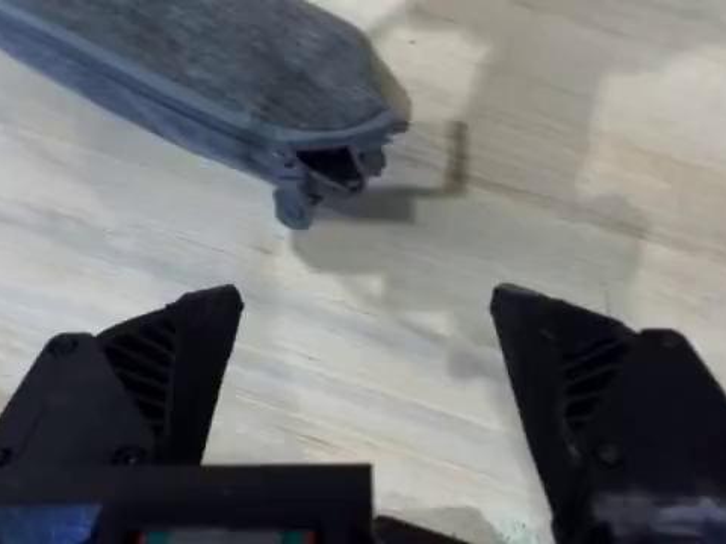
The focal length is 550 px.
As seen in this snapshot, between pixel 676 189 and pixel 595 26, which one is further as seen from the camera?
pixel 676 189

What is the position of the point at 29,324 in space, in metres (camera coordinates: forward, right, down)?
(0.375, -0.226, 0.035)

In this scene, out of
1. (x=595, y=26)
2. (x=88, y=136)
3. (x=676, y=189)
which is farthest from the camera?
(x=88, y=136)

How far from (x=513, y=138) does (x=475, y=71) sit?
0.039m

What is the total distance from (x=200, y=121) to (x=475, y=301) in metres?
0.186

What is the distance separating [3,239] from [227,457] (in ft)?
0.679

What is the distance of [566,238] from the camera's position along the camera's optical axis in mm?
304

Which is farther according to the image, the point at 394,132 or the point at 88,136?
the point at 88,136

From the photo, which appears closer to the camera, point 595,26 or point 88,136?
point 595,26

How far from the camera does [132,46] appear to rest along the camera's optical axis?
8.19 inches

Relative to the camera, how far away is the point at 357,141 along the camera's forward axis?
23.9cm

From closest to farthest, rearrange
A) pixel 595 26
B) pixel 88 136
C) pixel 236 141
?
pixel 236 141, pixel 595 26, pixel 88 136

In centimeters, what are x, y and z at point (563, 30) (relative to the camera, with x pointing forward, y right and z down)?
(26.6, 9.7, -11.7)

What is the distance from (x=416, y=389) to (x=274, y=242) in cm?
12.9

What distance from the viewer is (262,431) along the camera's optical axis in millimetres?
382

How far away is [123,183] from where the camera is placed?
32.8 centimetres

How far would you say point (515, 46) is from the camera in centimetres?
27.1

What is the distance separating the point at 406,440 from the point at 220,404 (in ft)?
0.420

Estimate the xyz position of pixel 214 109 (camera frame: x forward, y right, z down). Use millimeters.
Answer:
(214, -58, -63)

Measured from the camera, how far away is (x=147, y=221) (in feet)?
1.100

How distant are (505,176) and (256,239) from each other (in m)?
0.148

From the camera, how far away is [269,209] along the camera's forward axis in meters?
0.321

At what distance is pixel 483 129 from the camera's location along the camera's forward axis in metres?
0.288
